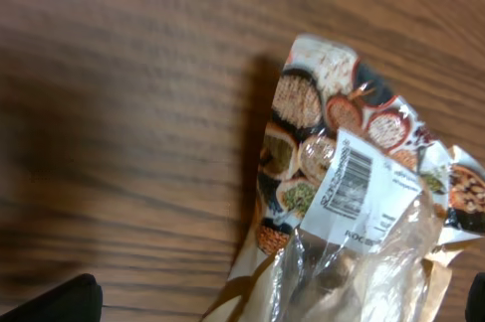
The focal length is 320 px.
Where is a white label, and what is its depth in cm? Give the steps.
Pixel: (368, 189)
Endpoints: (342, 244), (382, 154)
Span in the image = √((382 − 342)² + (244 − 154)²) = 98 px
Real span ≈ 3.8 cm
Depth = focal length × real span / span in the image = 320 × 3.8 / 98 = 12.4 cm
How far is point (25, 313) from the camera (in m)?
0.068
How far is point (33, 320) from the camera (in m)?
0.067
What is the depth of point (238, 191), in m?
0.137
